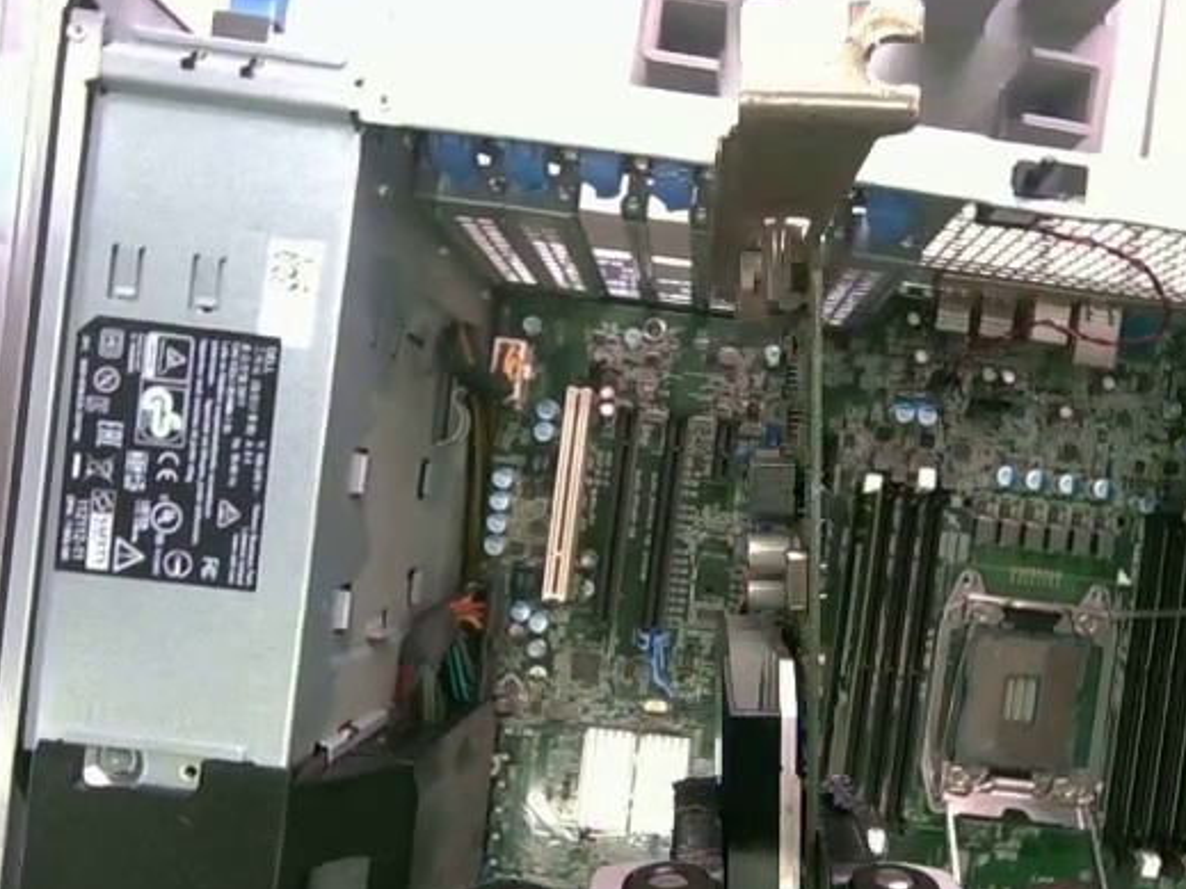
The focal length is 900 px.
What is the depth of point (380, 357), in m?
0.259
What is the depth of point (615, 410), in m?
0.367
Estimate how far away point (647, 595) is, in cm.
36.9
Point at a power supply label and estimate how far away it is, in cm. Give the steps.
Position in the image: (167, 428)
Opposite edges: (154, 579), (180, 327)
Size in the image = √((180 - 154)² + (579 - 327)²) = 253 px
Physical size ≈ 6.4 cm
Distance from the camera = focal length × physical size / size in the image = 900 × 6.4 / 253 = 22.8 cm
